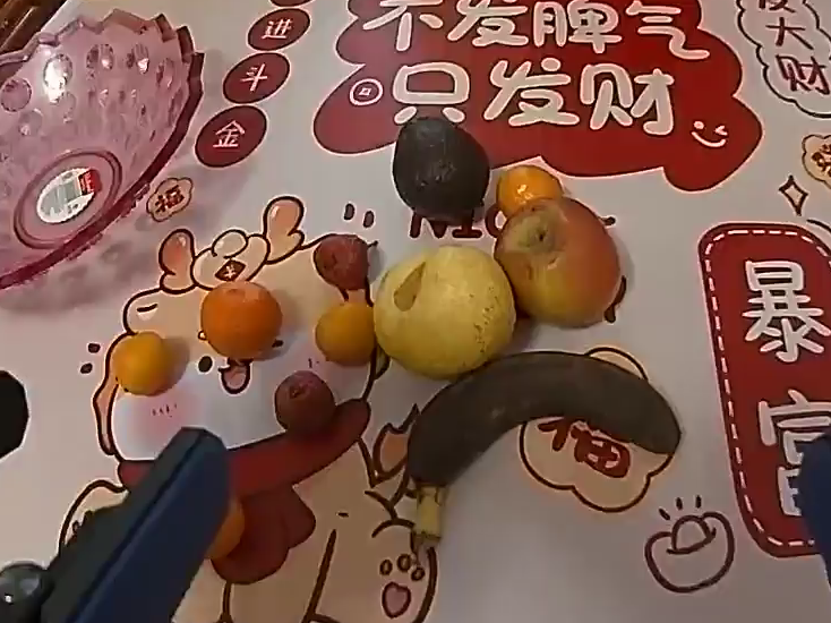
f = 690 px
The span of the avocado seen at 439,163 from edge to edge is 59 mm.
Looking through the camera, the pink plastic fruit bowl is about 466 mm away.
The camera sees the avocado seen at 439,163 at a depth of 393 mm.
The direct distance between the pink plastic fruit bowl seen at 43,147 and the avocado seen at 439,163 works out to 348 mm.
